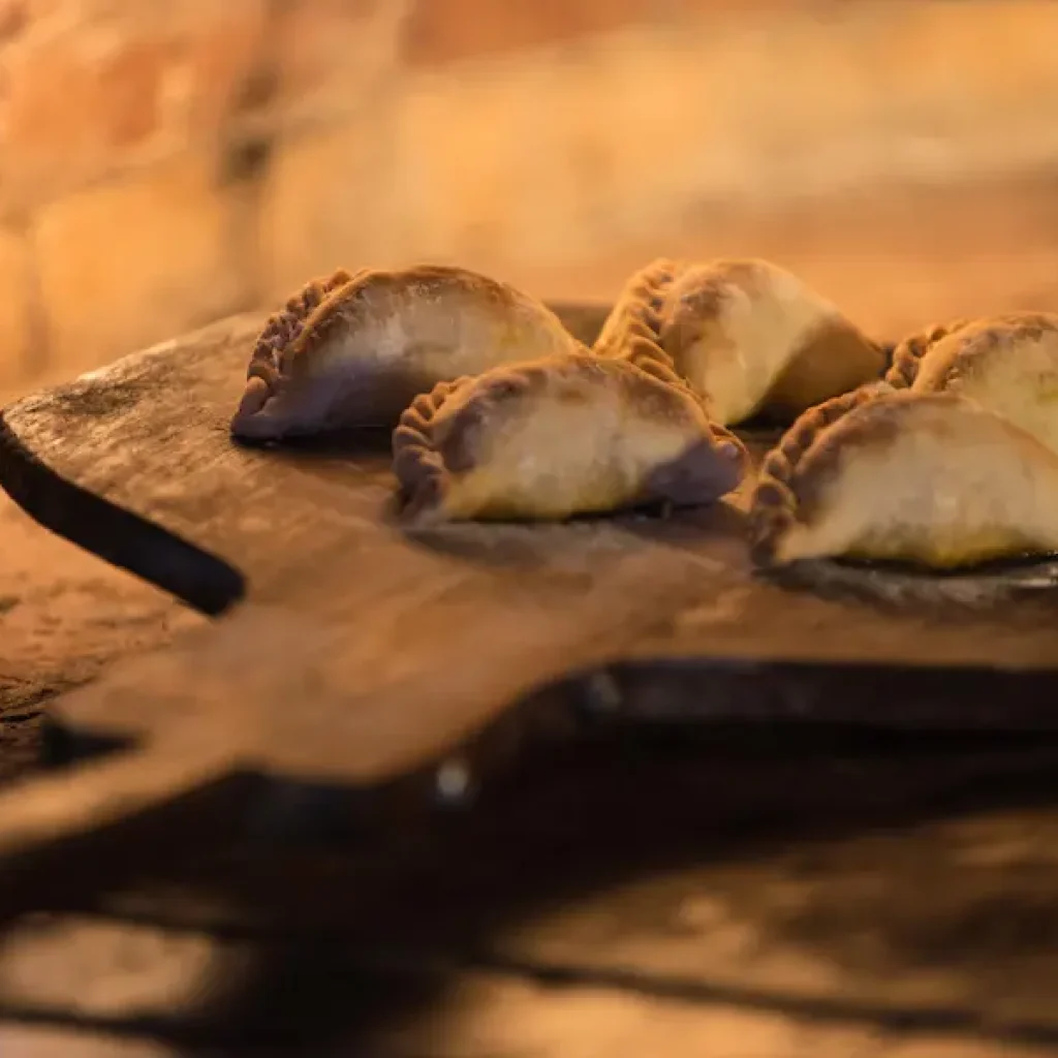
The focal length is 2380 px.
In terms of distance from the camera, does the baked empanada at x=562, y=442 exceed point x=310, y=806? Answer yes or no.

Yes.

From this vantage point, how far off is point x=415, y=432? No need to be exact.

Around 81 cm.

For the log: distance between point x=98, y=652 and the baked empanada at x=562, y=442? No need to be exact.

Around 19 cm.

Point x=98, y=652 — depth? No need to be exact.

Around 84 cm.

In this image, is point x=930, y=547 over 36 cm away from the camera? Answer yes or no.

Yes.

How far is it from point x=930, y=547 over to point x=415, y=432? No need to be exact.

Around 18 cm.

